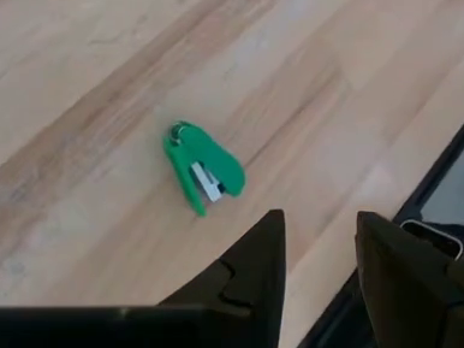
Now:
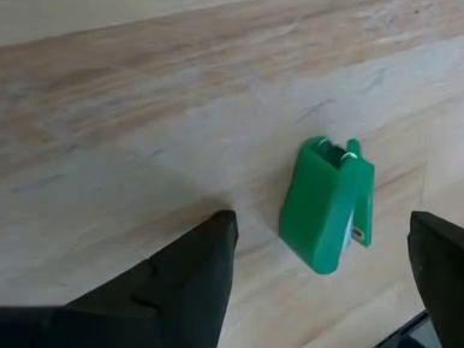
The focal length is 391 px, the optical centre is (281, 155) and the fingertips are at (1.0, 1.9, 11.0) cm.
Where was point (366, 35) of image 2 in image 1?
[235, 16]
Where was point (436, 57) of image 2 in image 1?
[298, 0]
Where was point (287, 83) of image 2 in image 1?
[202, 68]
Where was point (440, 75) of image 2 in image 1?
[309, 8]
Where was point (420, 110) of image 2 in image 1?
[309, 36]
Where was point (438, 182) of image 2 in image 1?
[361, 75]
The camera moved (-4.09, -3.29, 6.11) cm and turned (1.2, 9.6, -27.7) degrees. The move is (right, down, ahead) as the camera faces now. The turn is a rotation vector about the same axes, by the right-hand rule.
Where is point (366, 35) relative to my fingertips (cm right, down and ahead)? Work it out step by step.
In image 1: (235, 16)
Lens distortion: small
Without the rotation = (235, 16) rotated by (-1.2, -9.6, 27.7) degrees = (240, 1)
Parallax in x = 240 - 366 = -126 px
Pixels from centre = 240 - 281 = -41 px
Depth = (focal length * move right - pixels from centre * move ahead) / parallax = (391 * (-4.09) - (-41) * 6.11) / (-126) = (-1599.19 - (-250.51)) / (-126) = -1348.68 / (-126) = 10.7 cm
Right of the camera = (x - centre x) * depth / focal length = (366 - 281) * 10.7 / 391 = 2.3 cm
Down from the camera = (y - centre y) * depth / focal length = (35 - 155) * 10.7 / 391 = -3.3 cm
Offset = (right, down, depth) - fingertips = (2.3, -3.3, 10.7) - (1.0, 1.9, 11.0) = (1.3, -5.2, -0.3) cm
Between the fingers? no
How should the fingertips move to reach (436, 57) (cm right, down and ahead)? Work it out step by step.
In image 1: (298, 0)
Lens distortion: small
Without the rotation = (298, 0) rotated by (-1.2, -9.6, 27.7) degrees = (302, 20)
Parallax in x = 302 - 436 = -134 px
Pixels from centre = 302 - 281 = 21 px
Depth = (focal length * move right - pixels from centre * move ahead) / parallax = (391 * (-4.09) - 21 * 6.11) / (-134) = (-1599.19 - 128.31) / (-134) = -1727.5 / (-134) = 12.9 cm
Right of the camera = (x - centre x) * depth / focal length = (436 - 281) * 12.9 / 391 = 5.1 cm
Down from the camera = (y - centre y) * depth / focal length = (57 - 155) * 12.9 / 391 = -3.2 cm
Offset = (right, down, depth) - fingertips = (5.1, -3.2, 12.9) - (1.0, 1.9, 11.0) = (4.1, -5.1, 1.9) cm
Between the fingers? no
